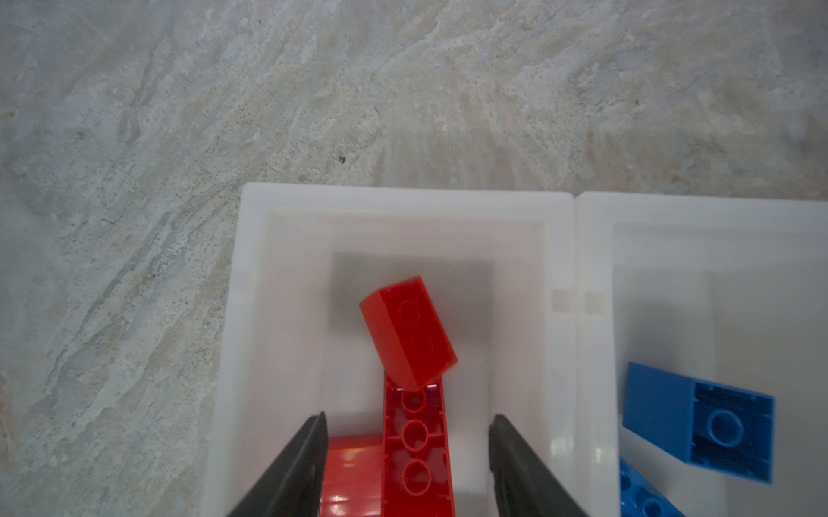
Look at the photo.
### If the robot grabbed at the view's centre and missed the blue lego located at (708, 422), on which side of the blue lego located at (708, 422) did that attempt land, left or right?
Left

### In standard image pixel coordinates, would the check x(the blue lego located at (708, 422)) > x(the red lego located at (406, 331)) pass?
Yes

